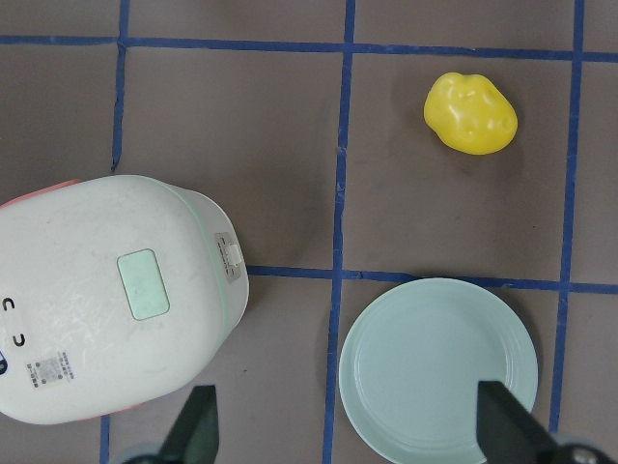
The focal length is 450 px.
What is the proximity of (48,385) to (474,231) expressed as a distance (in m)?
0.408

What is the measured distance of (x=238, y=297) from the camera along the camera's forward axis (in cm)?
38.3

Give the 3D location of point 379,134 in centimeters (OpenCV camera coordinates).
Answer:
(7.0, -10.1, 48.0)

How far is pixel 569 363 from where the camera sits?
478 mm

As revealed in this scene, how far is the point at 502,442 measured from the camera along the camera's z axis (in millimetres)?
130

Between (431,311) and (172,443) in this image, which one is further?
(431,311)

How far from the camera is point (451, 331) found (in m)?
0.476

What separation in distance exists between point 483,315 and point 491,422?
354mm

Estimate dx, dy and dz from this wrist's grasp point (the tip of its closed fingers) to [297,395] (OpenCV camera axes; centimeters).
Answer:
(-2.9, 12.4, 33.2)

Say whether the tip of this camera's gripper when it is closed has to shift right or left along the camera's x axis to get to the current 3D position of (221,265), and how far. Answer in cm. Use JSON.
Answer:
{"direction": "left", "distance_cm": 8.4}

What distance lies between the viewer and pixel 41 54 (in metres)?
0.493

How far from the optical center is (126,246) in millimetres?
303

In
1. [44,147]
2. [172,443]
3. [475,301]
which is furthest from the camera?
[44,147]

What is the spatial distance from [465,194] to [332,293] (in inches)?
7.01

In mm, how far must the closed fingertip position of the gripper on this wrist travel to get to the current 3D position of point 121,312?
202

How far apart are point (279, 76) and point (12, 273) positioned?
0.314m

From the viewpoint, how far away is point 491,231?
478mm

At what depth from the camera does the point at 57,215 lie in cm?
30.6

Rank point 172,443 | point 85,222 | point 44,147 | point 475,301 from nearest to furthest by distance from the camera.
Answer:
point 172,443 → point 85,222 → point 475,301 → point 44,147

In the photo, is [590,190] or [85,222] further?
[590,190]

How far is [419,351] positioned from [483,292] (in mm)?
92

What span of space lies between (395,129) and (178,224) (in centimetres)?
26.8

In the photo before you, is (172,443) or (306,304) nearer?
(172,443)

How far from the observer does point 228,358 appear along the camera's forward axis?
493mm

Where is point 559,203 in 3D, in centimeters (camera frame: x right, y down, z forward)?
(26.0, -2.7, 47.3)

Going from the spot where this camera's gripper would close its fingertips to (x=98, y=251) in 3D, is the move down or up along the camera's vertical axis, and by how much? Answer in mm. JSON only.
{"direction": "up", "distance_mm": 45}

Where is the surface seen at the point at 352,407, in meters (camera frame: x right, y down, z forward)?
(0.040, 0.189, 0.472)
